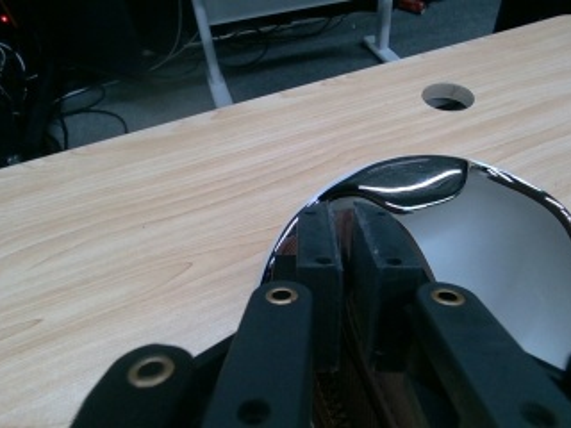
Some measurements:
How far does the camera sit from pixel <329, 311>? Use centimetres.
7.8 centimetres
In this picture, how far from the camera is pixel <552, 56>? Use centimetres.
40.6 centimetres
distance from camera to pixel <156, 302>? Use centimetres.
25.4 centimetres
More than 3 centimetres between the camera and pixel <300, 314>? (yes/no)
yes
